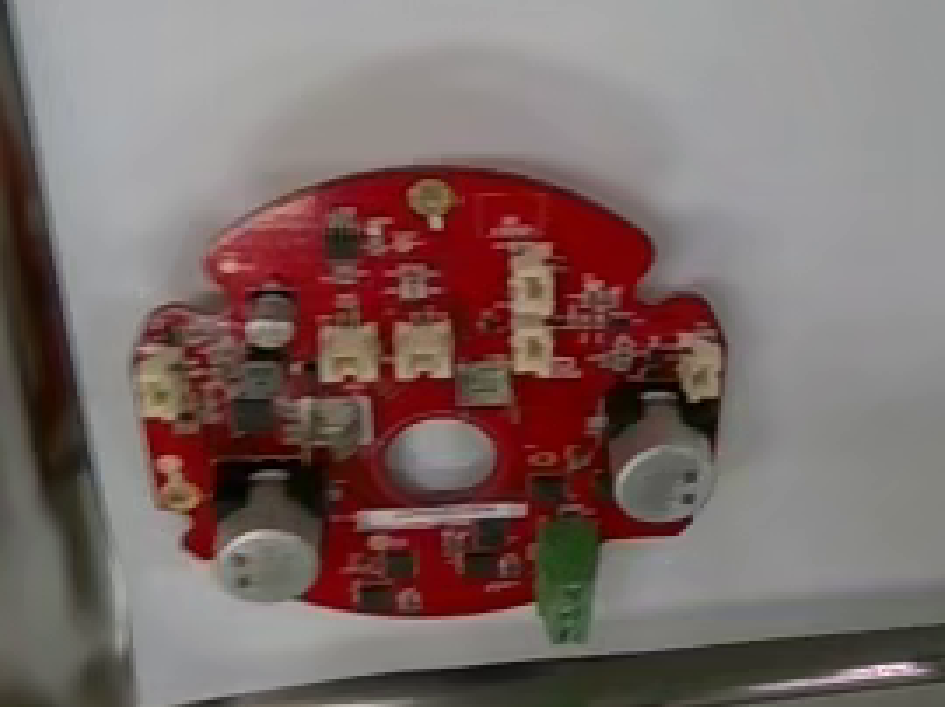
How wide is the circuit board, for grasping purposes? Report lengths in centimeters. 8.9 centimeters
